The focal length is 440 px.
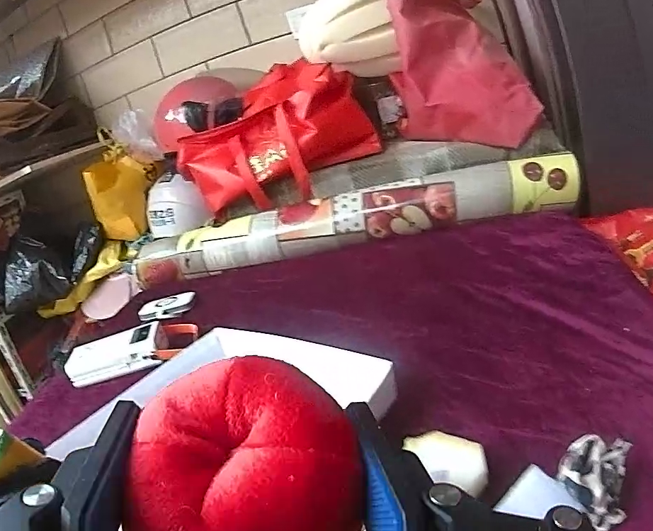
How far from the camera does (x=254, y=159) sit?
0.838 metres

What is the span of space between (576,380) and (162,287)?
746mm

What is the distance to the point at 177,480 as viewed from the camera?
3.11 inches

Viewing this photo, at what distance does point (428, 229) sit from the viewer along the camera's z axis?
2.400 ft

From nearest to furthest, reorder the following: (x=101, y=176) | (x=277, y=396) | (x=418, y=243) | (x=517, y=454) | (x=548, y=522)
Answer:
(x=548, y=522) → (x=277, y=396) → (x=517, y=454) → (x=418, y=243) → (x=101, y=176)

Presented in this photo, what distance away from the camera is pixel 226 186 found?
85.9 cm

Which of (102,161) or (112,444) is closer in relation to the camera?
(112,444)

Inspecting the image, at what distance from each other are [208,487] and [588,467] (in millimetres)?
253

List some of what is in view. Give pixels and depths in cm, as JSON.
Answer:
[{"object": "purple tablecloth", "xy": [564, 328], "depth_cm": 41.5}, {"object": "red plush toy", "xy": [242, 484], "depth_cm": 7.9}, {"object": "black-and-white patterned cloth", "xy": [593, 472], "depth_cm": 21.5}, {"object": "white foam block", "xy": [534, 498], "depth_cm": 22.9}]

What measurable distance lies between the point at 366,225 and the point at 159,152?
62.0cm

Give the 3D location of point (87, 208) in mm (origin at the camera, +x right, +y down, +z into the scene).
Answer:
(-679, -177, 1114)

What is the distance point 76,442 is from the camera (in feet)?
1.210

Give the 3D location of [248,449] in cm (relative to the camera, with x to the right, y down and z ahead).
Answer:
(-1.6, 4.0, 8.8)

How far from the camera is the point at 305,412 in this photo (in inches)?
3.76

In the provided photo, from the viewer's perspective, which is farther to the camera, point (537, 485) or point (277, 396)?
point (537, 485)

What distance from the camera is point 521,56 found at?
83.0 centimetres

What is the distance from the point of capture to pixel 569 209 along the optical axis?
2.248ft

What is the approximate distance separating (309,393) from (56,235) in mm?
1242
